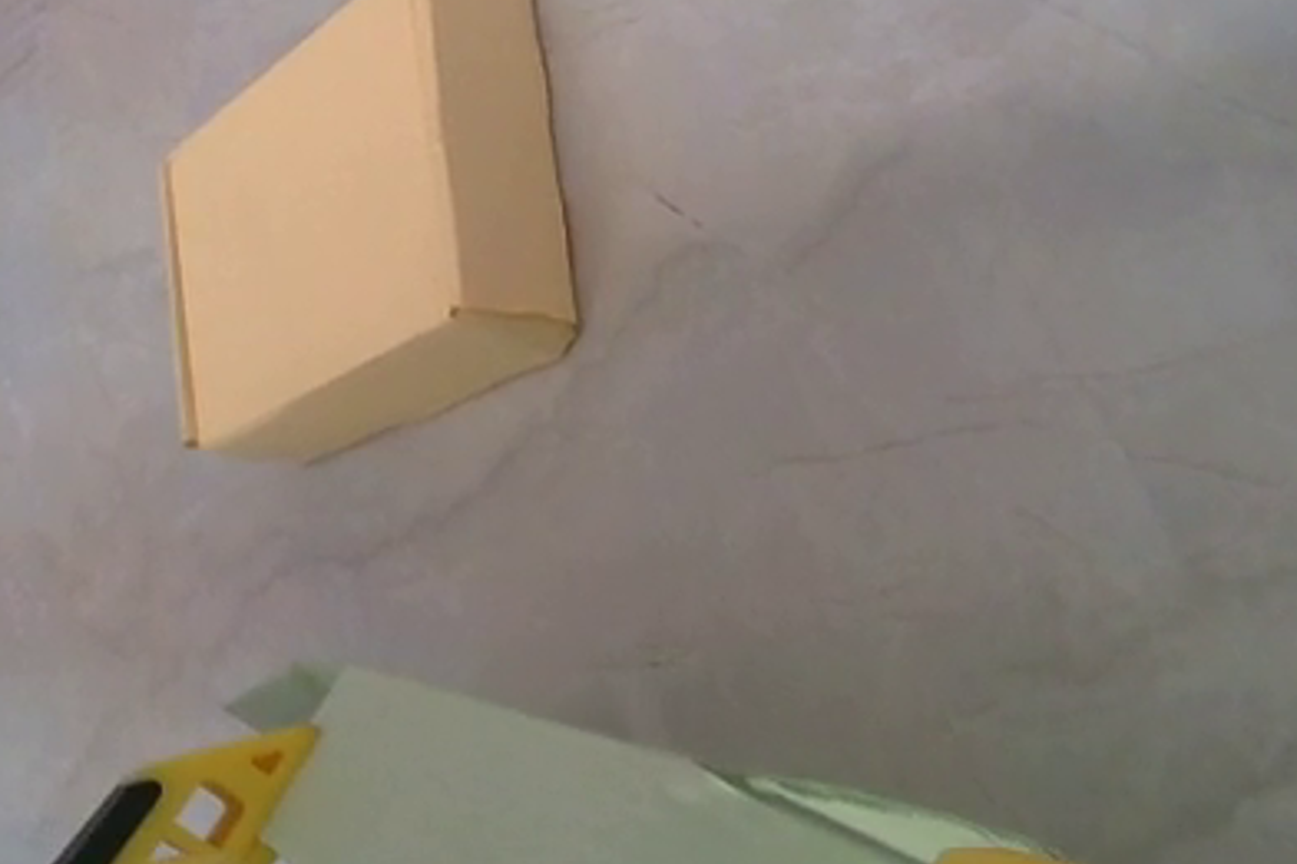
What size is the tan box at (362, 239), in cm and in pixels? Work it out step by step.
True span ≈ 12.1 cm
Edge pixels: (336, 14), (385, 428)
Span in the image = √((385 - 336)² + (428 - 14)²) = 417 px
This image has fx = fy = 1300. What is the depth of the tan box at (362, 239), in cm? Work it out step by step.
Depth = focal length × true span / span in the image = 1300 × 12.1 / 417 = 37.7 cm
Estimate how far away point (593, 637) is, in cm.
34.6
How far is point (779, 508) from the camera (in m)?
0.302
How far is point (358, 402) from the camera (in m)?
0.386
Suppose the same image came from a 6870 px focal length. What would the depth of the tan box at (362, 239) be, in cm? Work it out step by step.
Depth = focal length × true span / span in the image = 6870 × 12.1 / 417 = 199.3 cm
